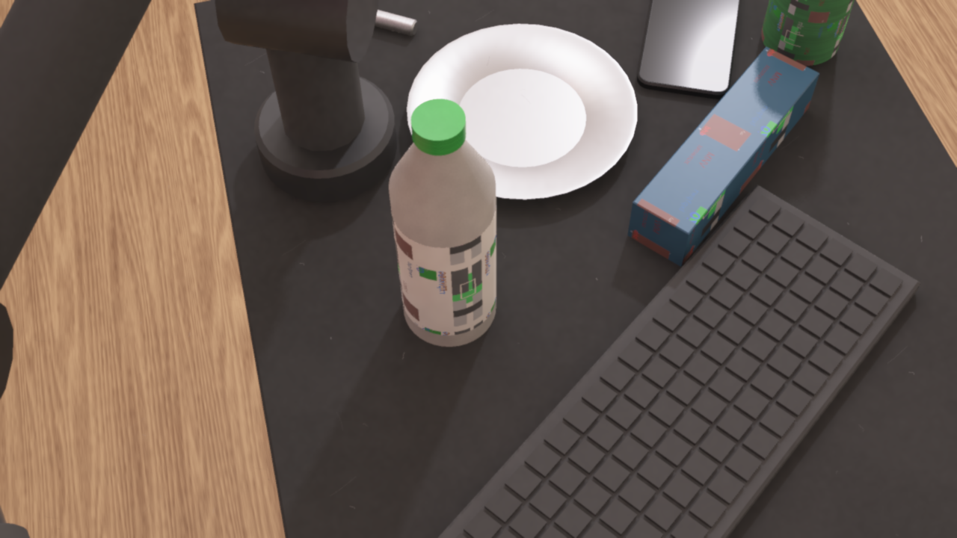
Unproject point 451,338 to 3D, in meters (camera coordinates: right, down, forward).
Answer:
(-0.018, 0.045, 0.789)

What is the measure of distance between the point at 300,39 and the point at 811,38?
0.39 metres

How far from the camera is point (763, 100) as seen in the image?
0.86 metres

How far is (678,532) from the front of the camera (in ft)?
2.32

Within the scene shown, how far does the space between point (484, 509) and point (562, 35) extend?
393mm

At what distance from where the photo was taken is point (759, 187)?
850mm

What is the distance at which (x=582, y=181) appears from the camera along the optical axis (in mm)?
854

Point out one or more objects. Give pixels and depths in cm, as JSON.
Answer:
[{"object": "bottle", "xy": [445, 229], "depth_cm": 68.6}, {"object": "keyboard", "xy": [700, 388], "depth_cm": 76.0}]

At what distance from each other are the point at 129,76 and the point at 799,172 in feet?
4.33

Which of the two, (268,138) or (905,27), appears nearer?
(268,138)

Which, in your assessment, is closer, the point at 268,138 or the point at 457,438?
the point at 457,438

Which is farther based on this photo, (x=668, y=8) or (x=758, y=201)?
(x=668, y=8)

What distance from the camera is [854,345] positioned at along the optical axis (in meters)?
0.78

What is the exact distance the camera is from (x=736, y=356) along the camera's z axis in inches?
30.42

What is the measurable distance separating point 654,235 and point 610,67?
160mm

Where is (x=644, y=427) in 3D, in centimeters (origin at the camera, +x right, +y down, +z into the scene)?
(10.2, 9.8, 74.6)

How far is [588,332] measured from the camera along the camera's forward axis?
803mm

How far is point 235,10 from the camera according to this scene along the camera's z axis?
734 mm
